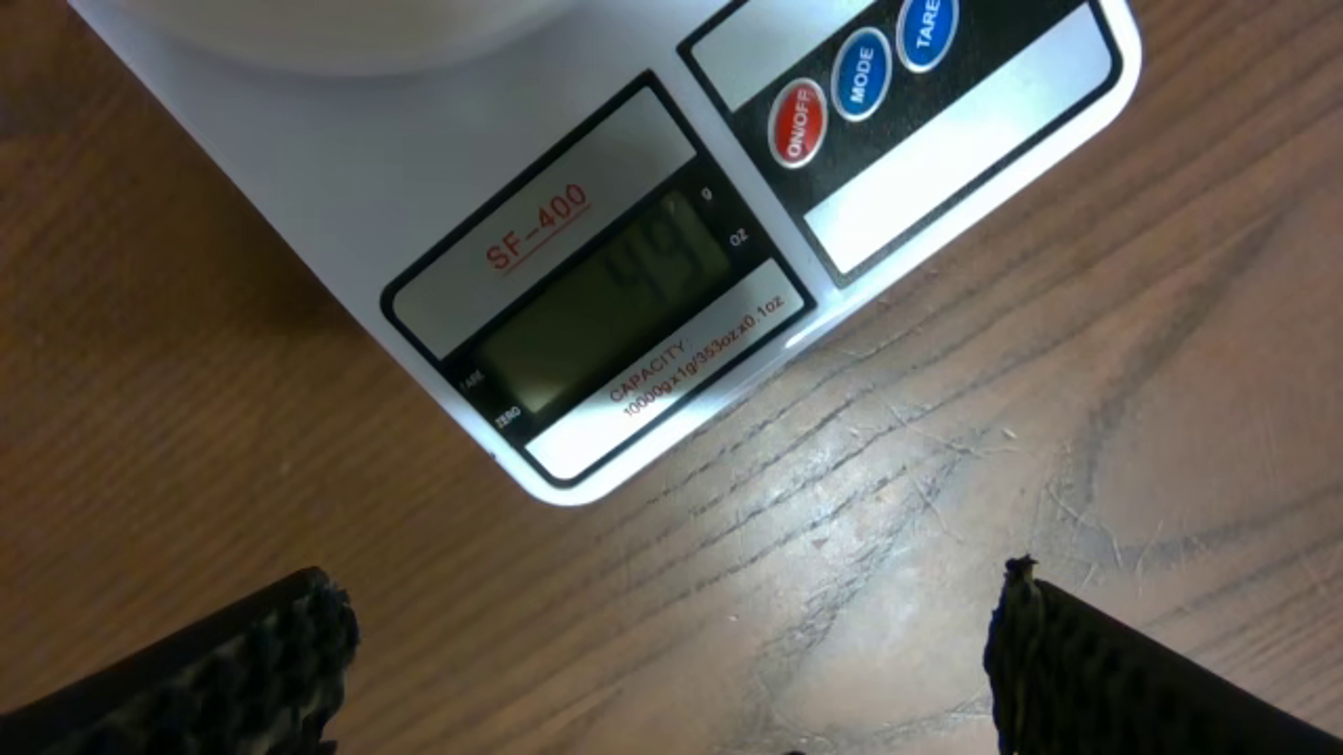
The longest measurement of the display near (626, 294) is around 2 in.
